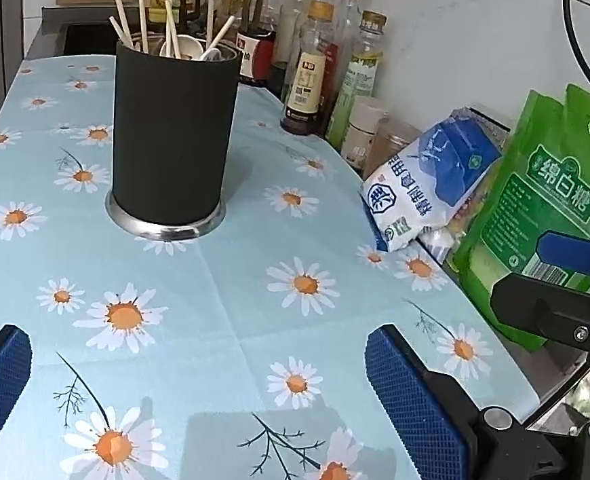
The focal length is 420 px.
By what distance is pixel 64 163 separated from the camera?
1.372 ft

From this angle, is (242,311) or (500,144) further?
(500,144)

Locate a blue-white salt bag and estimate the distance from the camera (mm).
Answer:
[424, 181], 450 mm

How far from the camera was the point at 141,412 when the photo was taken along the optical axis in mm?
233

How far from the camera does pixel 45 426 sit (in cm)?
20.2

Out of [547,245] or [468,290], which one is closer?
[547,245]

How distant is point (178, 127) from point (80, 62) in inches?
22.90

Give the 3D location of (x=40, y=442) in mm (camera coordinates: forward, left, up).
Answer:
(193, 142, -124)

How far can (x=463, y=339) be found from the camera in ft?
1.172

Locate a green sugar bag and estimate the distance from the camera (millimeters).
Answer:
(559, 201), 330 millimeters

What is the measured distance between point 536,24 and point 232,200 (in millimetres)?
384

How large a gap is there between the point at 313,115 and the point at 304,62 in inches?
3.24

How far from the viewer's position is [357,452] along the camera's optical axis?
251 millimetres

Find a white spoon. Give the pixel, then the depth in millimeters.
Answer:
[200, 50], 356 millimeters

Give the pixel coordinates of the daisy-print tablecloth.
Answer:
(200, 337)

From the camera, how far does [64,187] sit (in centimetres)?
38.4

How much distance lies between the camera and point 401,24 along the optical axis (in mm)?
519

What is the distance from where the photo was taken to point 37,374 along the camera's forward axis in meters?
0.226

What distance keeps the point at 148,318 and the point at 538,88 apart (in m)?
0.427

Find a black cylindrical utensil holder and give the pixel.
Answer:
(174,137)

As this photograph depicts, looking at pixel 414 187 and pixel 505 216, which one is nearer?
pixel 505 216

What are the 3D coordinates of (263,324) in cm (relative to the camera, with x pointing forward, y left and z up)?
(31.9, 2.3, -6.5)
